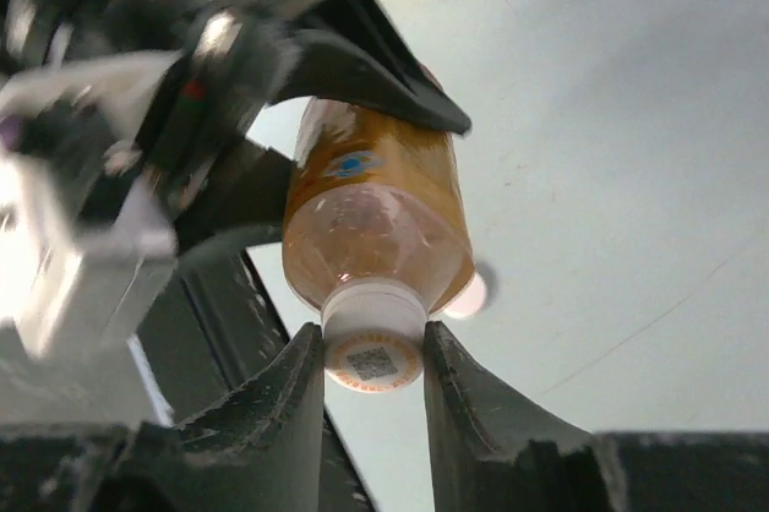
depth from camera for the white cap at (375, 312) 0.140 m.
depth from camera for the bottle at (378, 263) 0.155 m.
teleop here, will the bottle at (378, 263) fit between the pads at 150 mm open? Yes.
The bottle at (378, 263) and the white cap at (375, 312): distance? 0.020 m.
